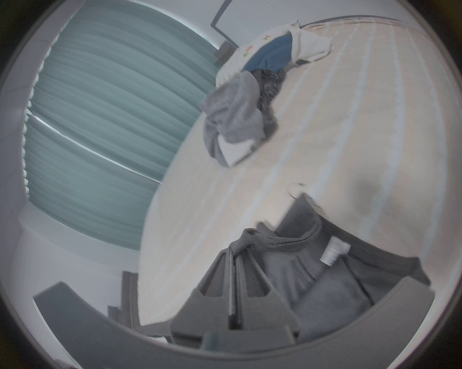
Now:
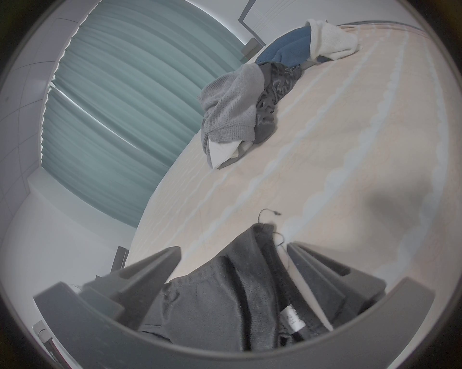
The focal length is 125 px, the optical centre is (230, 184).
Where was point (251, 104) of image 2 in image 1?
[255, 108]
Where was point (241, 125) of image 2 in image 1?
[254, 126]
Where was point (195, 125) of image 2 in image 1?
[179, 134]
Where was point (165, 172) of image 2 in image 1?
[156, 185]
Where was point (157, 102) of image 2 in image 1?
[138, 117]
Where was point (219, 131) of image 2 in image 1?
[236, 132]
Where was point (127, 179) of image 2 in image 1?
[119, 200]
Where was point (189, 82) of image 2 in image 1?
[167, 92]
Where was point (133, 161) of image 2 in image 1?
[122, 180]
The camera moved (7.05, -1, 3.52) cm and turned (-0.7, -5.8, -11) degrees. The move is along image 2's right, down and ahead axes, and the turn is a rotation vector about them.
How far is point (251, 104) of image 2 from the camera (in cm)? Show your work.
Match in image 1: (255, 108)
Lens distortion: too large to triangulate
Depth by eye ~ 19.3 cm
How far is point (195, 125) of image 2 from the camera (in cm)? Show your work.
Match in image 1: (179, 134)
Lens distortion: too large to triangulate
Depth by eye ~ 128.1 cm
